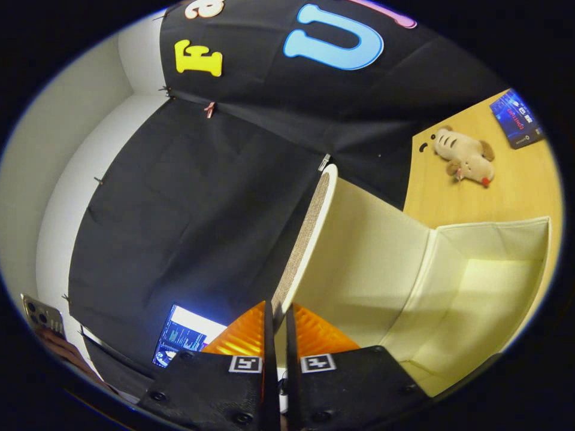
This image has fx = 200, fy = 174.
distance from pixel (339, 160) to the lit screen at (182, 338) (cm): 123
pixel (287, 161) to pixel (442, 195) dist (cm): 78
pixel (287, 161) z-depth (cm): 101
